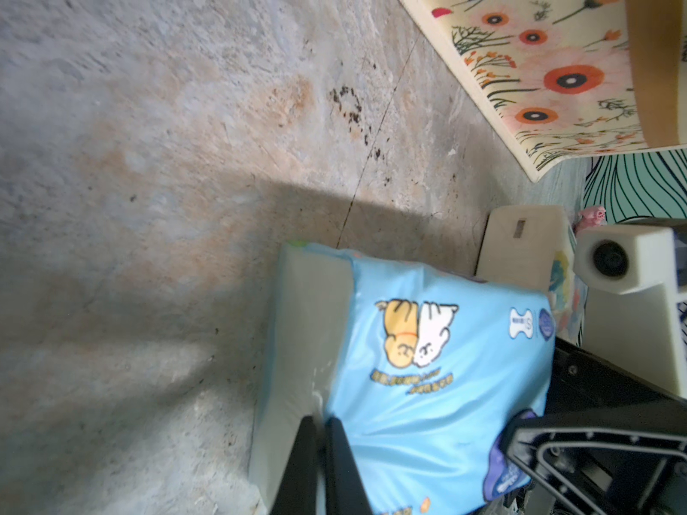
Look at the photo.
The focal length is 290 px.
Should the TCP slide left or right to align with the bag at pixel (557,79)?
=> Right.
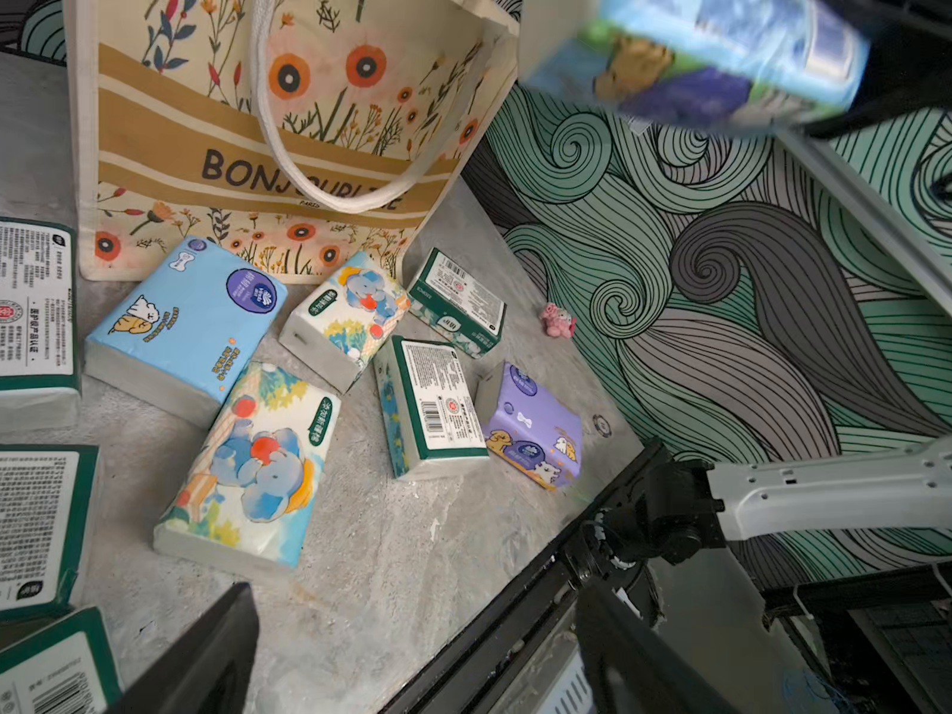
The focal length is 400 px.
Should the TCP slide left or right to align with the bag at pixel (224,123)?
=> Left.
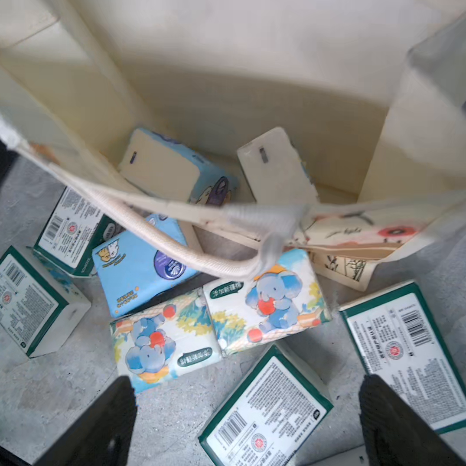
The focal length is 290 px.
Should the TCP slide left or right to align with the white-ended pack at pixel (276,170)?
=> Right.
